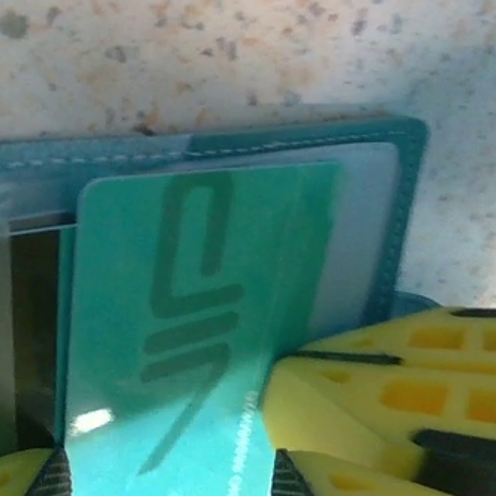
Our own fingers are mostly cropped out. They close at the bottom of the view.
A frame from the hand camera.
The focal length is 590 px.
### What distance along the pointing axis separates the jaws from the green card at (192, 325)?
About 17 millimetres.

